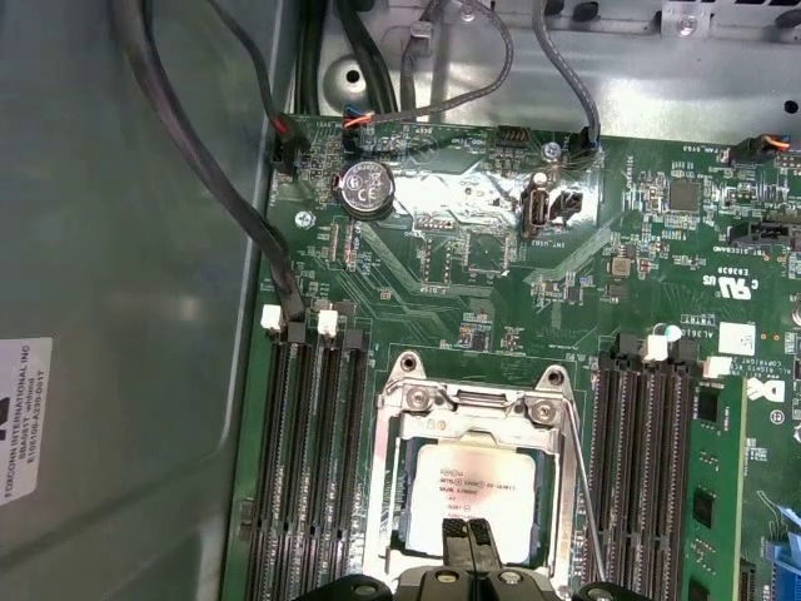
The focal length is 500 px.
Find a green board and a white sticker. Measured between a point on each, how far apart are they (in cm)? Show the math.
Green board: pixel (443, 281), depth ~ 19.3 cm
White sticker: pixel (23, 357), depth ~ 8.9 cm
Gap across the image ~ 8.7 cm
Depth gap = 19.3 - 8.9 = 10.4 cm
Distance = sqrt(gap across the image**2 + depth gap**2) = sqrt(8.7**2 + 10.4**2) = 13.6 cm
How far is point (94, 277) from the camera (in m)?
0.106
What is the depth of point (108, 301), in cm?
11.2
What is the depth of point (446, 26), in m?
0.216
